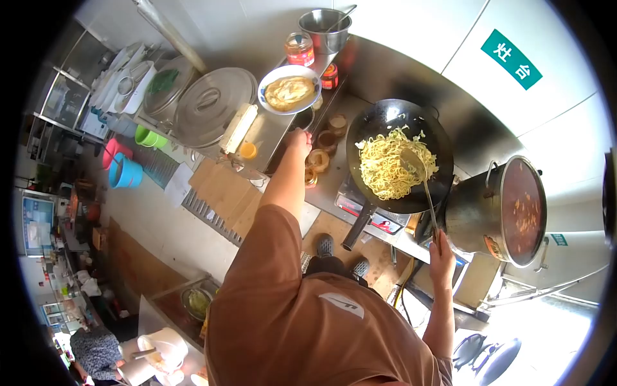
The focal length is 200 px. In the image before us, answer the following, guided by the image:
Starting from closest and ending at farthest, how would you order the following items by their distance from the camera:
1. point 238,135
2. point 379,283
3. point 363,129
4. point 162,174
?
point 238,135, point 363,129, point 379,283, point 162,174

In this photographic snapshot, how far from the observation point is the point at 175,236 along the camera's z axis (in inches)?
54.62

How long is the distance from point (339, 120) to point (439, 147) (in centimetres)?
40.1

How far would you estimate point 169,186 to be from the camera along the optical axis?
4.654 feet

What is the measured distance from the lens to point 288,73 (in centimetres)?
47.3

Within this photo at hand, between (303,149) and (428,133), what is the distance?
462 mm

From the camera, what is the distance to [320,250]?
1266mm

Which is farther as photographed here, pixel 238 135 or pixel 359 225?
pixel 359 225

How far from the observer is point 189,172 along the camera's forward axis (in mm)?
1418

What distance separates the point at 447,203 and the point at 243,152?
79.8 centimetres

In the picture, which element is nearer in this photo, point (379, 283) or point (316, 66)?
point (316, 66)

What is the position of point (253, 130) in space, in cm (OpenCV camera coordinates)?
(-16.0, -17.6, 48.2)

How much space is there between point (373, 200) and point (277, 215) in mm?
341

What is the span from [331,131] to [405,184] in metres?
0.352

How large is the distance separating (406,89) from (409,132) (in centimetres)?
23.0

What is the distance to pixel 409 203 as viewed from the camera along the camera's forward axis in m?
0.600

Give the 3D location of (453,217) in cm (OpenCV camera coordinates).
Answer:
(52.8, 7.2, 62.0)

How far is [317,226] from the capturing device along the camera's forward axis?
132.1cm

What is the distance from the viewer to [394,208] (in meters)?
0.591

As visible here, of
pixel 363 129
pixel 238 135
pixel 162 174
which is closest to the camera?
pixel 238 135

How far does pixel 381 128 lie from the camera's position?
645 millimetres

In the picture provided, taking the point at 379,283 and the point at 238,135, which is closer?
the point at 238,135

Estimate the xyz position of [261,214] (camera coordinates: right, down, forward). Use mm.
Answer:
(-95, 28, 345)
